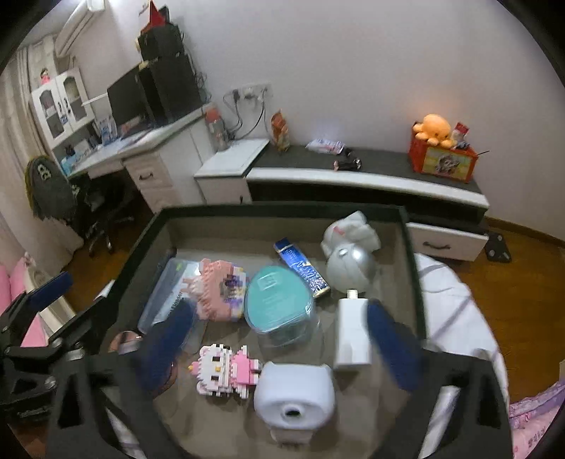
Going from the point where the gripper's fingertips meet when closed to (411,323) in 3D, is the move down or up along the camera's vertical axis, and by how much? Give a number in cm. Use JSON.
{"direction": "down", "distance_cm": 2.3}

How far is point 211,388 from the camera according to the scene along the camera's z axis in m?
0.129

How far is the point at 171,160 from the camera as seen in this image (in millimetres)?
883

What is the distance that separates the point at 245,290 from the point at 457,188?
1.032m

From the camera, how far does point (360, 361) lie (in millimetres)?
118

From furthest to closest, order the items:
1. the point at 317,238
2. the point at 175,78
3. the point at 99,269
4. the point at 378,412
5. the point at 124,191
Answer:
the point at 124,191 → the point at 99,269 → the point at 175,78 → the point at 317,238 → the point at 378,412

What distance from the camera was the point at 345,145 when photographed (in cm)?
106.5

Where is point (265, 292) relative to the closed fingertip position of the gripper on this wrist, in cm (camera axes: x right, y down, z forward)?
(-1.2, 0.5, 4.4)

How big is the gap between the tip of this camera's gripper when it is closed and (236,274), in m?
0.072

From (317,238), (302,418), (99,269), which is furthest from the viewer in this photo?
(99,269)

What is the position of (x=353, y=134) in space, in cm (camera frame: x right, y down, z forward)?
(39.8, -56.9, 100.3)

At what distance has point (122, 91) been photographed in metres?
0.908

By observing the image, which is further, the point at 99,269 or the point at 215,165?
the point at 99,269

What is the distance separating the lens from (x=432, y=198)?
2.413ft

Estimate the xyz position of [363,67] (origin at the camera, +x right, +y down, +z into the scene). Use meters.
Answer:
(0.397, -0.817, 0.716)

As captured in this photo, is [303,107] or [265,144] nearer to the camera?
[303,107]

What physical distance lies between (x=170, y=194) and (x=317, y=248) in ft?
3.219

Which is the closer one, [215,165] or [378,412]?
[378,412]

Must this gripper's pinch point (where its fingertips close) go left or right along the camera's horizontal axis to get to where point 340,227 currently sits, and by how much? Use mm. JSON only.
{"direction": "right", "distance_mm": 54}

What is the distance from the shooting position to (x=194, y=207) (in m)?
0.239

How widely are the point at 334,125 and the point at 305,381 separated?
1.167 metres

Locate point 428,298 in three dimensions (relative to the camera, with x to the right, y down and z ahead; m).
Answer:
(0.147, 0.055, 0.171)

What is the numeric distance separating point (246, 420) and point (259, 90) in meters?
1.261

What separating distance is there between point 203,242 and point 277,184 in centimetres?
74.2

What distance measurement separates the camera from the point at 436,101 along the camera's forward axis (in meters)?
0.683

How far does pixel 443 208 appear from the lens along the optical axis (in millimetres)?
748

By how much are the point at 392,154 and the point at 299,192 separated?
1.798 feet
